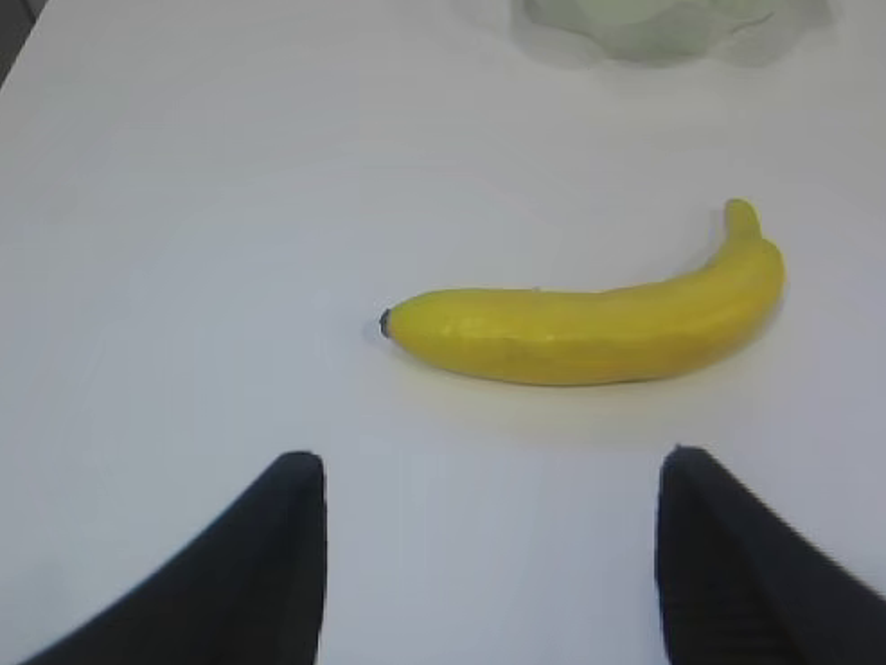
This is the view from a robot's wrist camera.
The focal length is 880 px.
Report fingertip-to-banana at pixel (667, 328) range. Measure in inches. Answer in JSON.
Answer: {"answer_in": 10.5}
